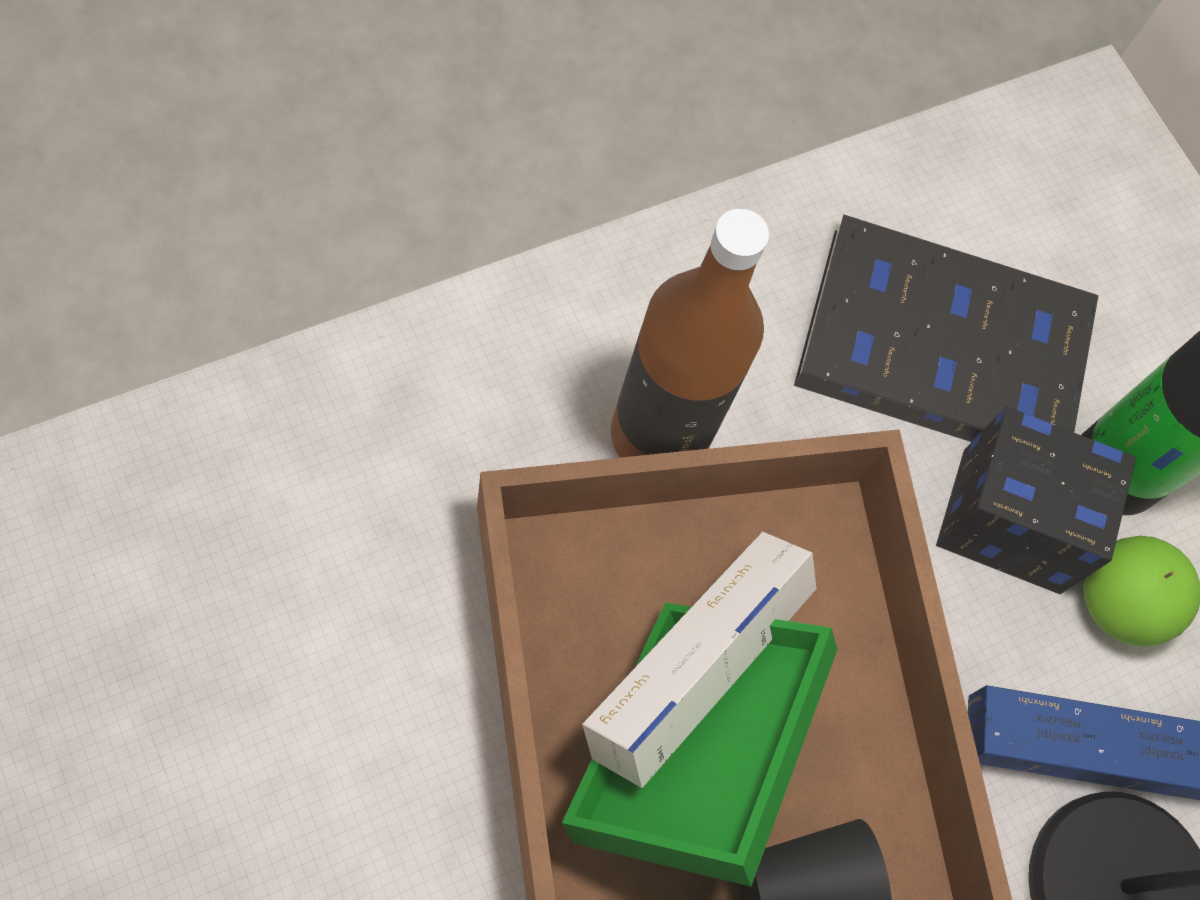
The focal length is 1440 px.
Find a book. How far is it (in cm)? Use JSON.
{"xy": [943, 334], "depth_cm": 111.2}
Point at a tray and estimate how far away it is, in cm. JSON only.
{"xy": [715, 766], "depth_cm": 92.6}
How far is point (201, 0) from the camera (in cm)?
198.0
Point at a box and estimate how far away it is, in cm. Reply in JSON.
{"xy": [1037, 501], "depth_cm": 100.0}
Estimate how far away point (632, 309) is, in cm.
111.8
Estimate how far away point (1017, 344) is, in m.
1.116
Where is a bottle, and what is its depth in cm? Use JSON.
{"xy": [694, 347], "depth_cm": 88.1}
